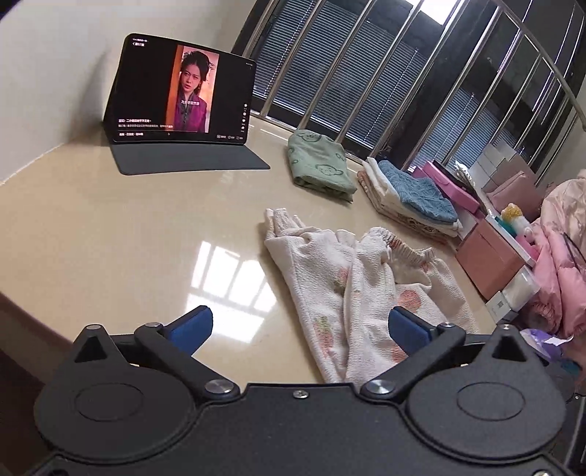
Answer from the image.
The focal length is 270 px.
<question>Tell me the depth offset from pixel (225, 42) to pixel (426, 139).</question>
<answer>15.2 cm</answer>
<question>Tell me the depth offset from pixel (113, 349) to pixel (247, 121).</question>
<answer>46.0 cm</answer>
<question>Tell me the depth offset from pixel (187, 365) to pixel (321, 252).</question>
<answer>24.2 cm</answer>
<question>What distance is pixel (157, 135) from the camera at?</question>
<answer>38.7 cm</answer>
